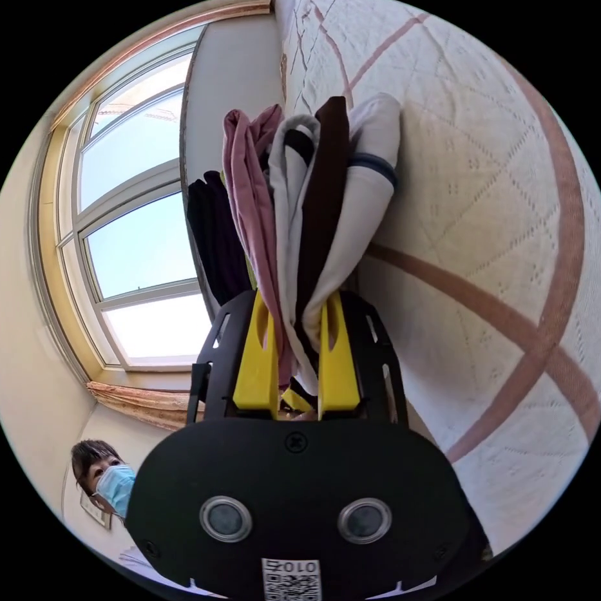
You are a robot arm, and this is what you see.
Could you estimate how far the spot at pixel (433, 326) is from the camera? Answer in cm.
10.0 cm.
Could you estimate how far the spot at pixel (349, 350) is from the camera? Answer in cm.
7.7 cm.
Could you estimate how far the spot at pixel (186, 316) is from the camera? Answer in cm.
118.5 cm.
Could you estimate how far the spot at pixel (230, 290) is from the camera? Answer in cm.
46.9 cm.
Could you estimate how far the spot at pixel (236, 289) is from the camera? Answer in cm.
47.2 cm.
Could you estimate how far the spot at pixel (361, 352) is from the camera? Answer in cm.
7.6 cm.
